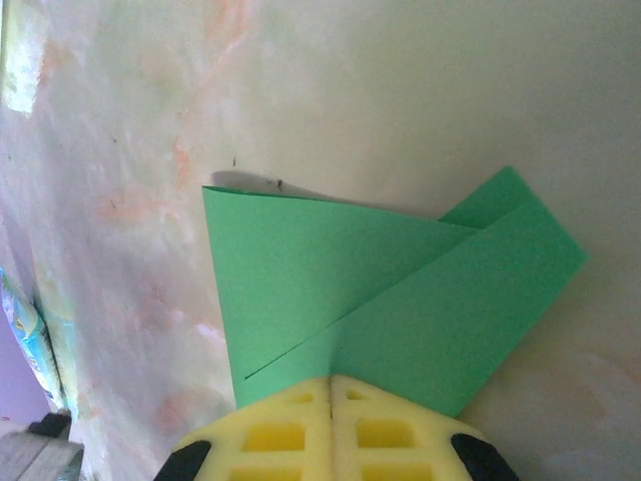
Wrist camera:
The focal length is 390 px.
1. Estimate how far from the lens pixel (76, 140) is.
17.3 cm.
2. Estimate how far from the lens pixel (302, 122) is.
7.9 cm.
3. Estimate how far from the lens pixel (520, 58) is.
5.0 cm.
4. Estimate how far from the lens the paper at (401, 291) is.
7.4 cm.
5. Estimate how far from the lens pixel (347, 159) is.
7.4 cm.
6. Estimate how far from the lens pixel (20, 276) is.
39.3 cm.
